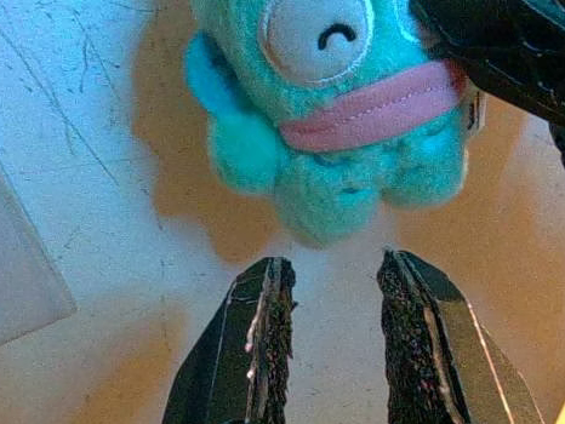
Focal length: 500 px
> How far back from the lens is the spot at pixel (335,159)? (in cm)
Approx. 12.3 centimeters.
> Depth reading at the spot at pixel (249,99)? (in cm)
Approx. 12.3 centimeters.
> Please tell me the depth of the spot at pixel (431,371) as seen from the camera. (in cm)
Approx. 7.6 centimeters.
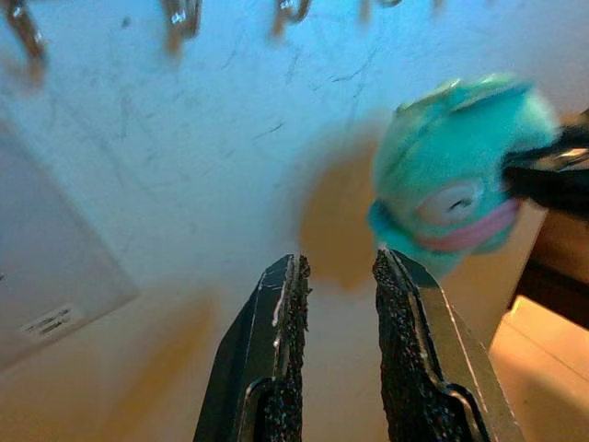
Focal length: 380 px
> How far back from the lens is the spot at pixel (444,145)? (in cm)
Approx. 13.9 centimeters.
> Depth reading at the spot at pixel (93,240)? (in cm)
Approx. 13.9 centimeters.
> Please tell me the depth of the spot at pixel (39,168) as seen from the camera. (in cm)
Approx. 12.1 centimeters.
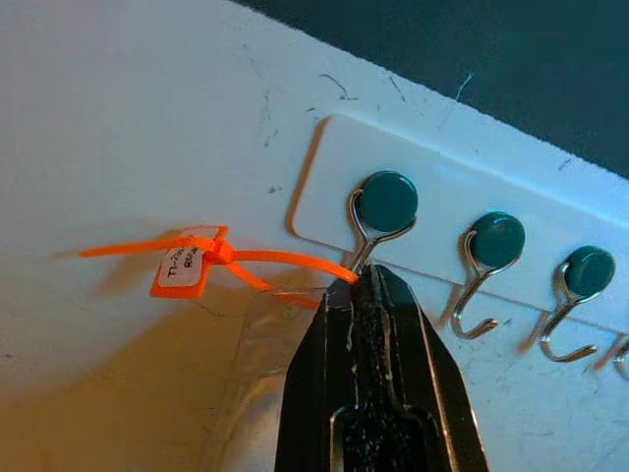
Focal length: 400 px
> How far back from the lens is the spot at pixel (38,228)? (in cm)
Approx. 11.5 centimeters.
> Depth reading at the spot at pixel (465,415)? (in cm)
Approx. 6.6 centimeters.
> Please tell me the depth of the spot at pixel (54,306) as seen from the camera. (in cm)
Approx. 12.3 centimeters.
